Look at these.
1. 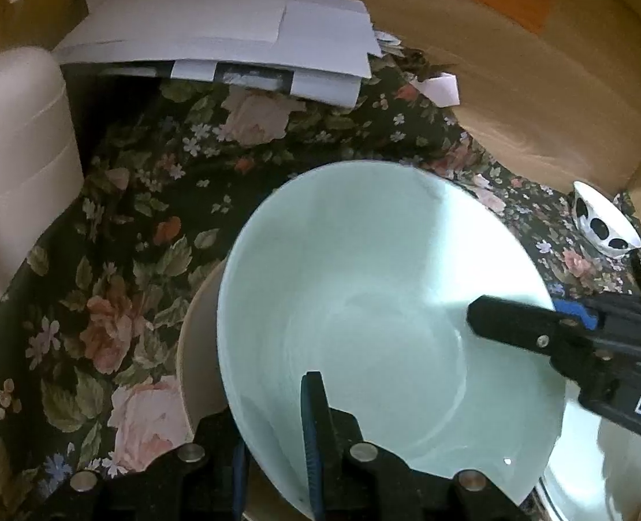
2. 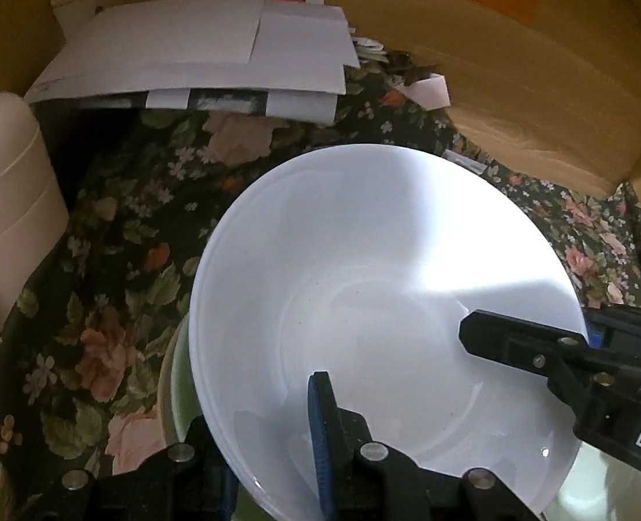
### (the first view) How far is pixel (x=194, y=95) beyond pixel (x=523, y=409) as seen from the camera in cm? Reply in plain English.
Measured from the camera, pixel (x=194, y=95) sits behind pixel (x=523, y=409) by 9.4 centimetres.

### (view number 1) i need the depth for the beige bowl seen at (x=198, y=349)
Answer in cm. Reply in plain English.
The estimated depth of the beige bowl seen at (x=198, y=349) from the camera is 12.1 centimetres.

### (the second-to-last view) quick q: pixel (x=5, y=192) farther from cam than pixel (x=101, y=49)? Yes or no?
No.

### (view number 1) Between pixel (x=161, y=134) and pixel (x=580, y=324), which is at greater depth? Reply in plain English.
When pixel (x=161, y=134) and pixel (x=580, y=324) are compared by camera distance, the farther is pixel (x=161, y=134).

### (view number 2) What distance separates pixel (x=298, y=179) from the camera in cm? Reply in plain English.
From where the picture was taken, pixel (x=298, y=179) is about 12.2 centimetres away.

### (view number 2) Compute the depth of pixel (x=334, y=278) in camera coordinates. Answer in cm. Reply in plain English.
Measured from the camera, pixel (x=334, y=278) is 14.5 centimetres away.

